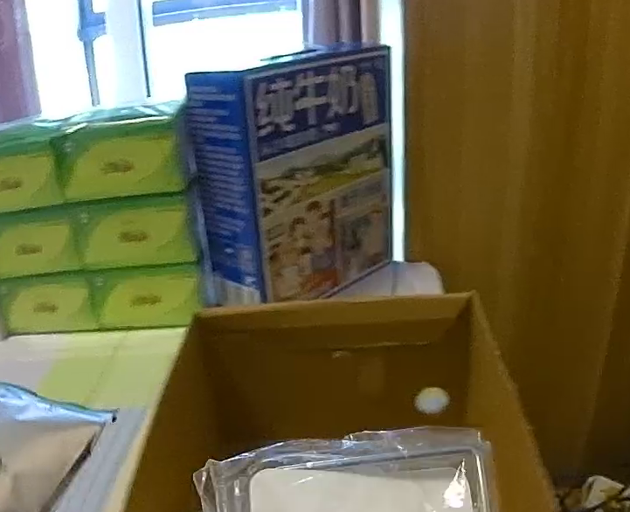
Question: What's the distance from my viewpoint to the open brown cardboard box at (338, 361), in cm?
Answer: 49.4 cm.

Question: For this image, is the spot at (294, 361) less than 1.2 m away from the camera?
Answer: Yes.

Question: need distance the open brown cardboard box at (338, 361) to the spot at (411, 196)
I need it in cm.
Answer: 35.3 cm.

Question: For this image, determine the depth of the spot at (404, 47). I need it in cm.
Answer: 72.3 cm.

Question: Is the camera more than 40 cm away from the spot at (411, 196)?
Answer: Yes.

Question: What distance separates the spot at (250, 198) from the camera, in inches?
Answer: 25.1 in.

